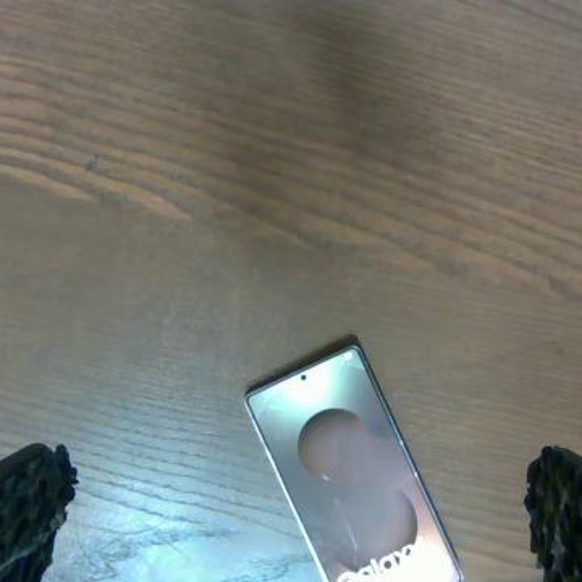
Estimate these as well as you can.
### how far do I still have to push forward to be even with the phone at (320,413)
Approximately 191 mm

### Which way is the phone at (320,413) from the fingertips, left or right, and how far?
12 mm to the right

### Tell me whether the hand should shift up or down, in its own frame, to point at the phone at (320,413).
Down

